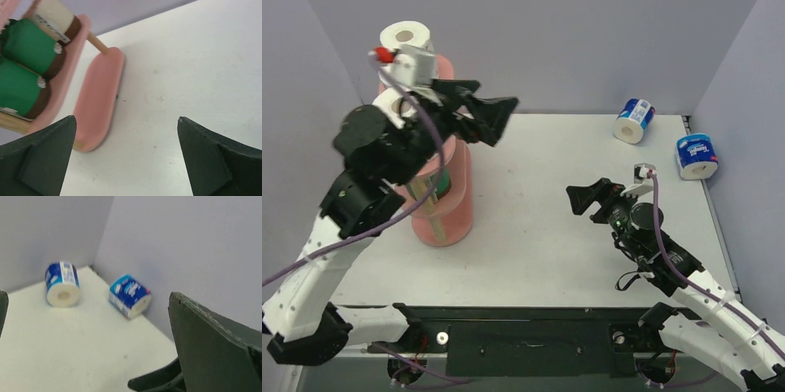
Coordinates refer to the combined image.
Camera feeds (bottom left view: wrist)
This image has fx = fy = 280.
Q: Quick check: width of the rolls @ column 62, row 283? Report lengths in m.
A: 0.106
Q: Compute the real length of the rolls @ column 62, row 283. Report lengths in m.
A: 0.151
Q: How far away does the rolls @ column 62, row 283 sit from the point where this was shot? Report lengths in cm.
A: 84.8
